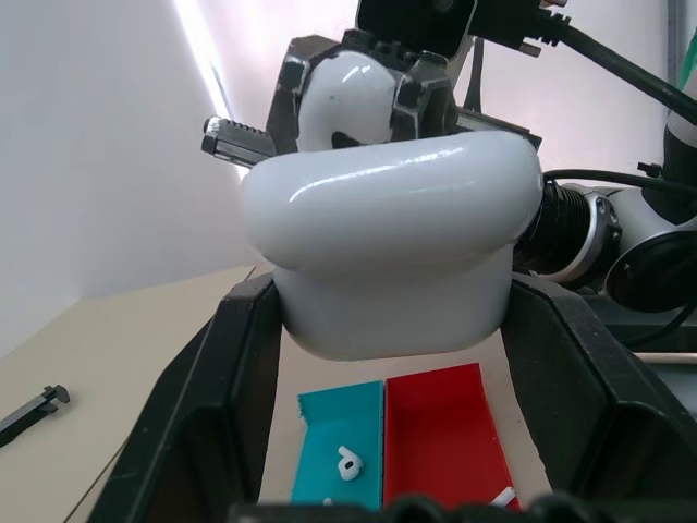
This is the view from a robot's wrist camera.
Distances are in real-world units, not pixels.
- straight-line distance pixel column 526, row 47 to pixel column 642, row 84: 1.6 inches
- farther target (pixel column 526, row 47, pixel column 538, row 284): Pixel column 526, row 47
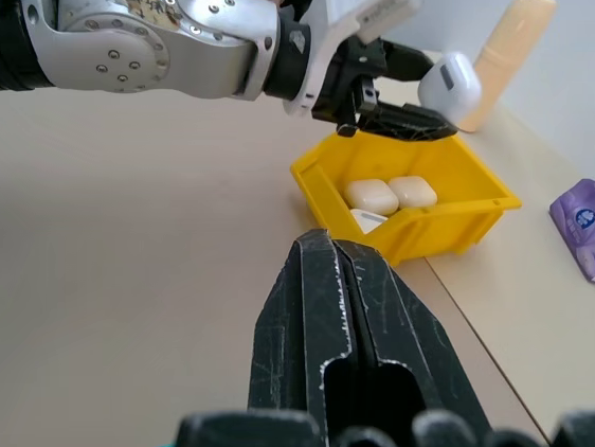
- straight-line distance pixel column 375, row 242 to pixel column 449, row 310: 3.7 inches
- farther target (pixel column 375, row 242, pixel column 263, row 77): Pixel column 375, row 242
